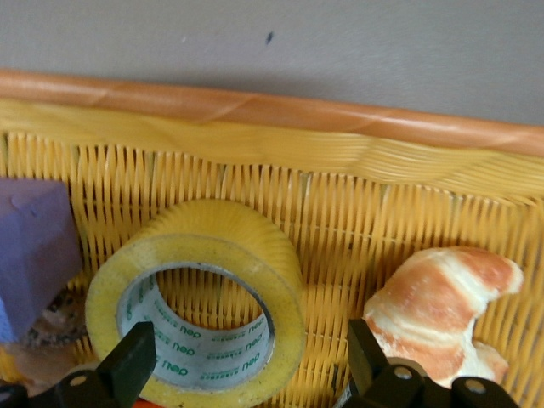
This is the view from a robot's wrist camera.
Question: The yellow basket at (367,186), left or right of the fingertips, and how much?
A. 6cm to the right
B. 6cm to the left
Answer: A

Question: How far must the jaws travel forward to reach the level of the yellow basket?
A. 5cm
B. 3cm
Answer: B

Question: For the tape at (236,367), what's the left/right correction for the gripper in cm? No need to be exact.
Answer: 1cm to the left

Question: up or down, end-effector frame, gripper line to the yellow basket, how far
A. 7cm down
B. 7cm up
Answer: B

Question: In gripper-forward terms, how far away is the tape from the tips in cm? No need to be exact.
Answer: 2cm

